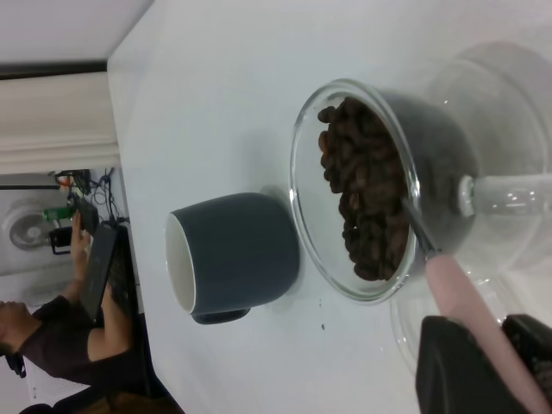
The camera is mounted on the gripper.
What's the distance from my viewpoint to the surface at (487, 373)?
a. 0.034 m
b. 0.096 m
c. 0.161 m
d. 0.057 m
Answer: b. 0.096 m
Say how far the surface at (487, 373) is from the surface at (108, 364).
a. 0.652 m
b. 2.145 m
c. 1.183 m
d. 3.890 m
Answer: b. 2.145 m
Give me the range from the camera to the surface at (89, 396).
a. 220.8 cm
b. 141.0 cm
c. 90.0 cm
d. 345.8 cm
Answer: a. 220.8 cm
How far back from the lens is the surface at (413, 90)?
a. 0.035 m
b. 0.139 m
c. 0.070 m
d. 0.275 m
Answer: d. 0.275 m
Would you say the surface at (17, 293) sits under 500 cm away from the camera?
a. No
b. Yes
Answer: b. Yes
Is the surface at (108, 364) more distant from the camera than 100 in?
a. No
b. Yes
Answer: a. No
